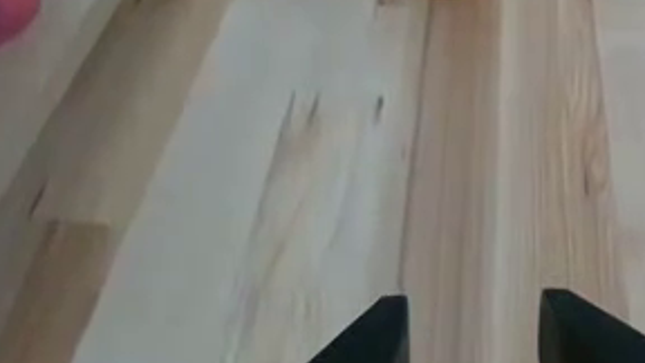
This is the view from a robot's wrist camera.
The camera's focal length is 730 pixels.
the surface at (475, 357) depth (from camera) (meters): 0.222
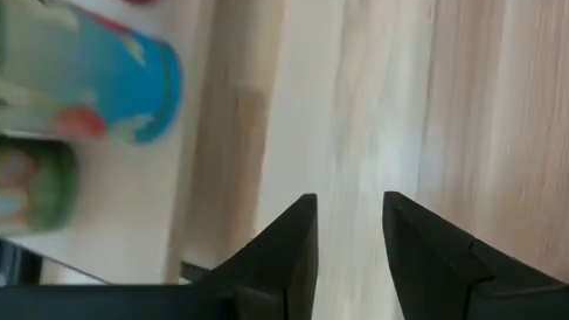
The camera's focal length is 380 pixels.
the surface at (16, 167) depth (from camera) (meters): 0.237
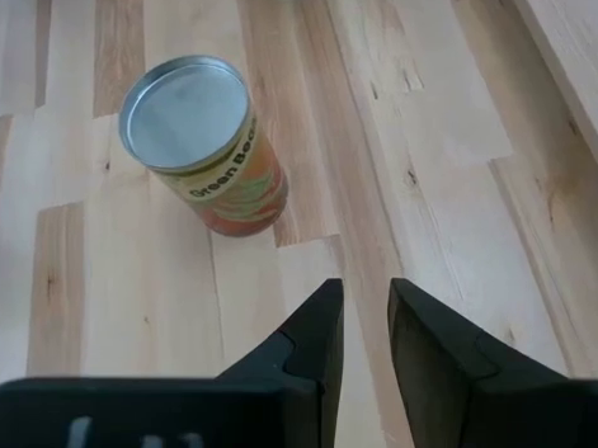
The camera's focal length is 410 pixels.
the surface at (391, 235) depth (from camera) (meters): 0.269
